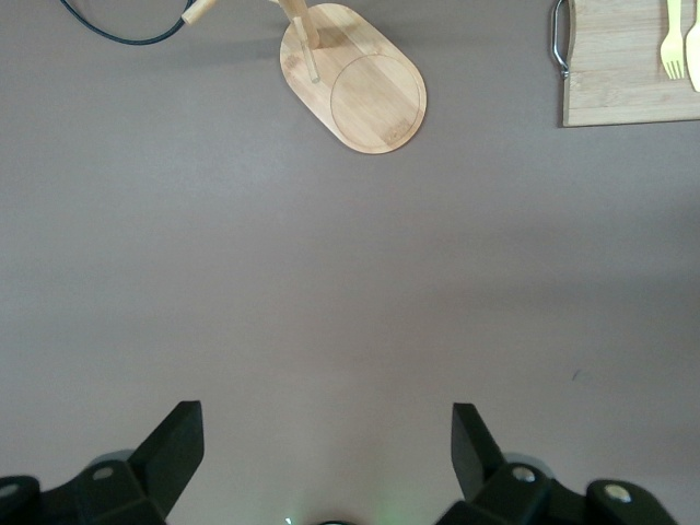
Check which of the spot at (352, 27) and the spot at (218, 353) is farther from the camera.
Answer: The spot at (218, 353).
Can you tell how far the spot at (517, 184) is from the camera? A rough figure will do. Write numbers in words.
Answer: Fifty-eight centimetres.
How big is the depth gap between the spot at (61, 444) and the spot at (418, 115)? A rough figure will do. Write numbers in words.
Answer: Fourteen centimetres.
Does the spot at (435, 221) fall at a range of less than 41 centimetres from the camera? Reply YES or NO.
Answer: NO.
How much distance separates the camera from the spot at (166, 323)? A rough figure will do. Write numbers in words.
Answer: Sixty-five centimetres.
